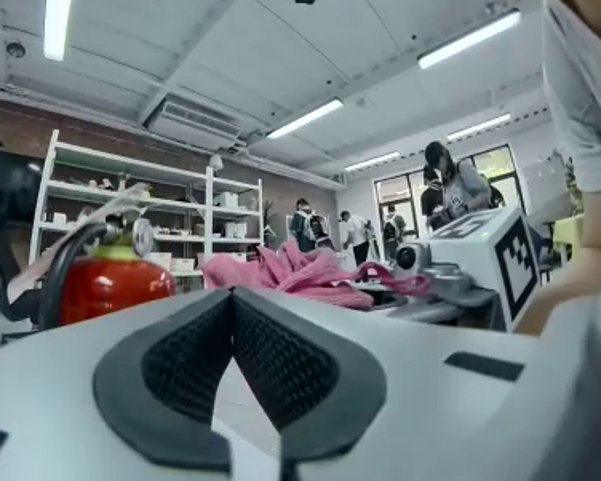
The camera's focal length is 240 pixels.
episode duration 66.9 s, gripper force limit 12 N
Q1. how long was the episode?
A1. 66.9 s

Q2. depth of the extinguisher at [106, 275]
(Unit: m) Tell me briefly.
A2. Approximately 0.16 m.

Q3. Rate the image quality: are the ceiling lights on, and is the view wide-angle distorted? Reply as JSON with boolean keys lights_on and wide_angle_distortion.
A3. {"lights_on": true, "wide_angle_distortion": true}

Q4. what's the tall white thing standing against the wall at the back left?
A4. a shelving unit

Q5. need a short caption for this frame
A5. Gripper view of a busy workshop

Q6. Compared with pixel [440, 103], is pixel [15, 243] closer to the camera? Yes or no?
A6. Yes.

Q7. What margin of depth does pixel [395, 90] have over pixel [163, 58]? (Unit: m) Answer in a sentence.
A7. It's 1.33 m farther away.

